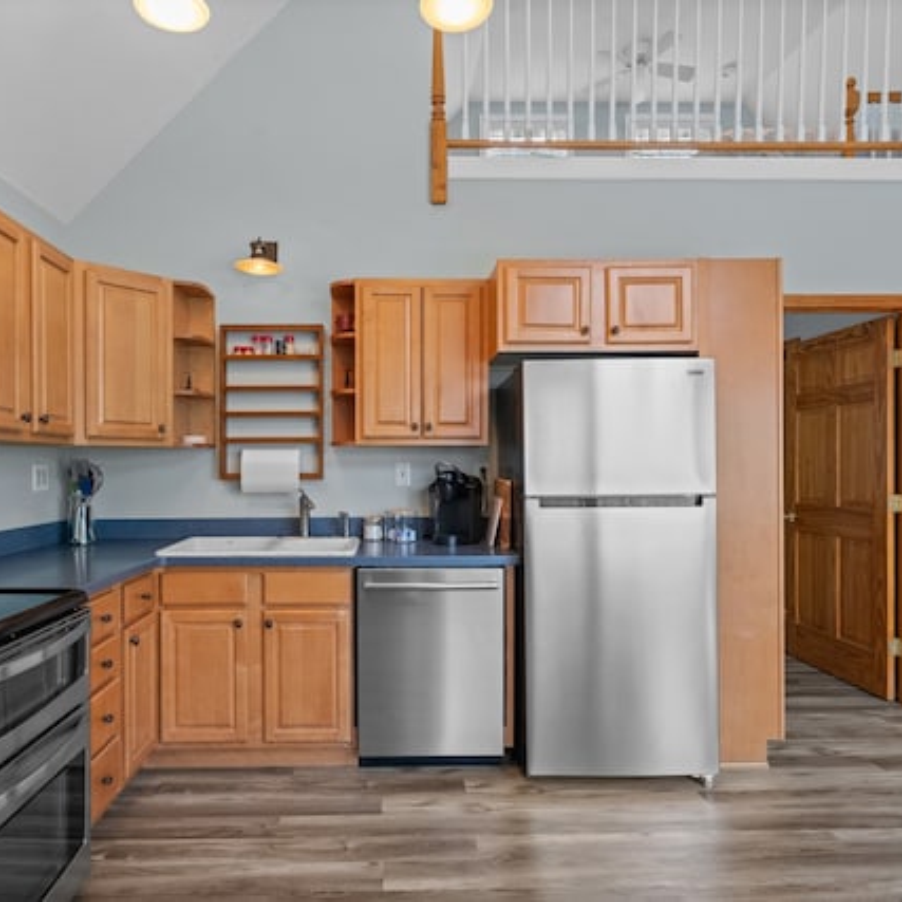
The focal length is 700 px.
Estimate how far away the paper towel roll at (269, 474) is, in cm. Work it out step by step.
Edges: (239, 471), (300, 471)
Actual size ≈ 29.5 cm
Size in pixels = 300 − 239 = 61 px
Depth = focal length × actual size ÷ size in pixels = 700 × 29.5 ÷ 61 = 338.5 cm
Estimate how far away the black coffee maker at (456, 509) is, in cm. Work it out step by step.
Edges: (457, 467), (457, 545)
Actual size ≈ 36.5 cm
Size in pixels = 545 − 467 = 78 px
Depth = focal length × actual size ÷ size in pixels = 700 × 36.5 ÷ 78 = 327.6 cm
